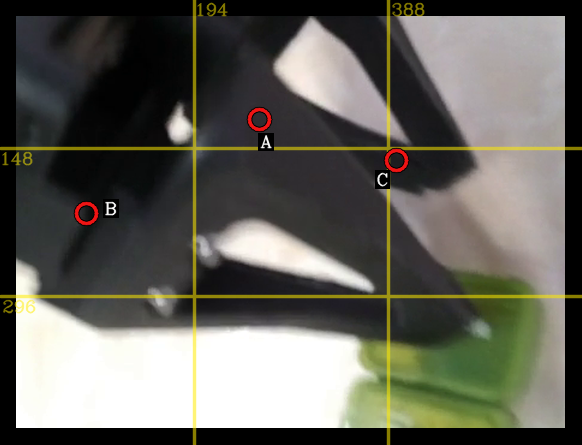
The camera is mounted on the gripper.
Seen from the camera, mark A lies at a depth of eight centimetres.
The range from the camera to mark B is nine centimetres.
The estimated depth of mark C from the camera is sixteen centimetres.
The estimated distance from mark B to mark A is three centimetres.
